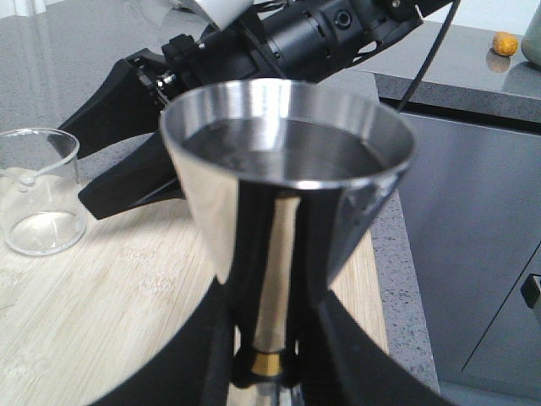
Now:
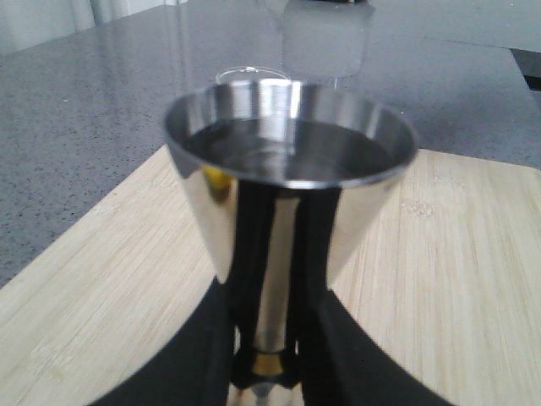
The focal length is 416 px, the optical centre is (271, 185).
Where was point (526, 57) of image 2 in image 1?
[388, 82]
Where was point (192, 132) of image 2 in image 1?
moved
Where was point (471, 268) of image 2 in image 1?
hidden
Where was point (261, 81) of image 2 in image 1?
moved
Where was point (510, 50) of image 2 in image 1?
[374, 74]
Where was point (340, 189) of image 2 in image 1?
moved
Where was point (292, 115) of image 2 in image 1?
moved
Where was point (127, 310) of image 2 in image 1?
out of view
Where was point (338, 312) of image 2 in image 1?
on the gripper
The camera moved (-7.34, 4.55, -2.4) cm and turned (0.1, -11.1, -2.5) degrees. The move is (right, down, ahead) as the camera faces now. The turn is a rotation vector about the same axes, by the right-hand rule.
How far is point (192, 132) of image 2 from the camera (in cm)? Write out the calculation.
Same point in image 1: it moved, so can't triangulate
Estimated depth ≈ 9.2 cm
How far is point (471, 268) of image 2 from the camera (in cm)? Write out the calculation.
Same point in image 1: hidden, so can't triangulate
Estimated depth ≈ 22.6 cm
